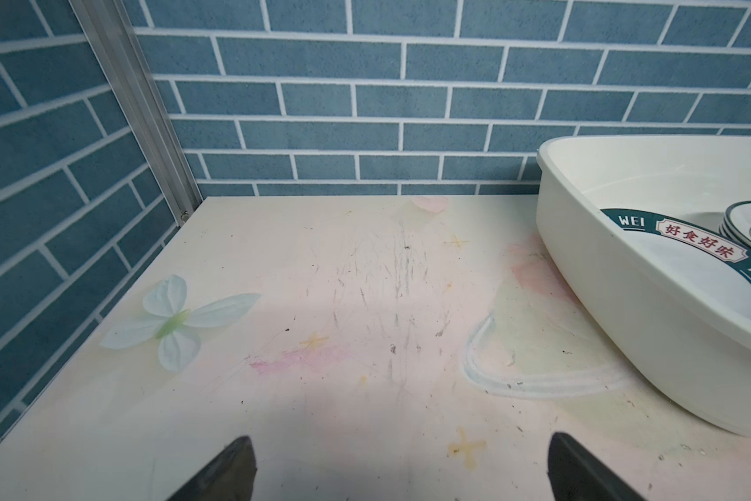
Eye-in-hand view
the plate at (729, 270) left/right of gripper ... right
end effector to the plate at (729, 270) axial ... 195 millimetres
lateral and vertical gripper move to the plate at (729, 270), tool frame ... right by 317 millimetres, down by 43 millimetres
